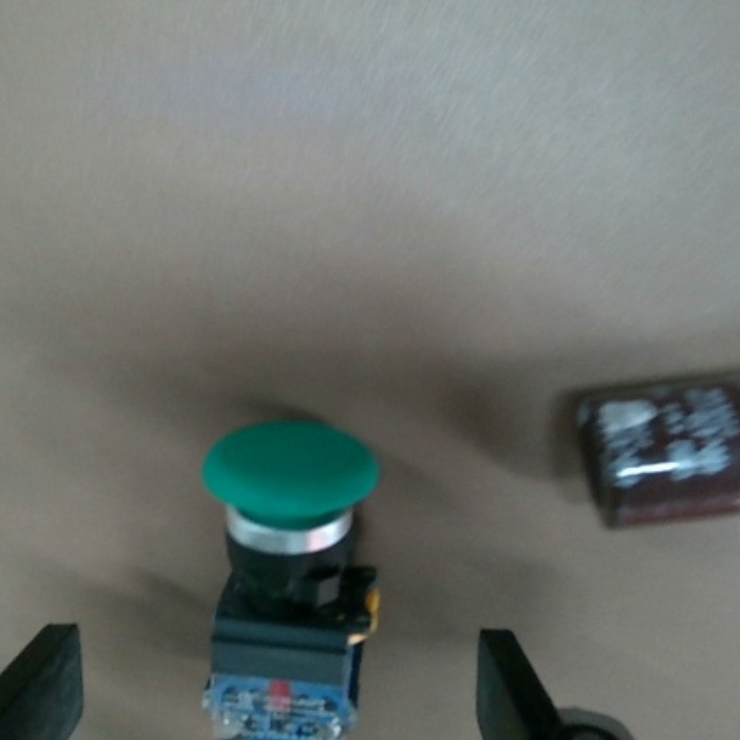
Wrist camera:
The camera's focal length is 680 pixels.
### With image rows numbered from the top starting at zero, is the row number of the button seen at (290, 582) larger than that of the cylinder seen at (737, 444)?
yes

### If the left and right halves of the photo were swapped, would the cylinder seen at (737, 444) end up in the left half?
yes

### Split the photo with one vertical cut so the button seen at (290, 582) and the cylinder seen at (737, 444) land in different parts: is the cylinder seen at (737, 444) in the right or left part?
right

